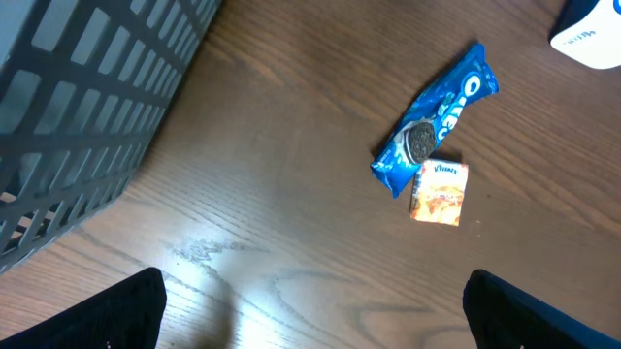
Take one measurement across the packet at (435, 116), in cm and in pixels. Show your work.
Physical span ≈ 17.7 cm
Opposite edges: (378, 177), (486, 64)
Apparent span = √((486 − 378)² + (177 − 64)²) = 156 px
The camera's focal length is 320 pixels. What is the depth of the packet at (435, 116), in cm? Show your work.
Distance from the camera = focal length × physical span / apparent span = 320 × 17.7 / 156 = 36.3 cm
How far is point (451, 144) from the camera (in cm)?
38.7
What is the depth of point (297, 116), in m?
0.362
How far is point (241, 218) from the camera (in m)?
0.365
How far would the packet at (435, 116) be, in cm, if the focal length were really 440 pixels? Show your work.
Distance from the camera = focal length × physical span / apparent span = 440 × 17.7 / 156 = 49.9 cm
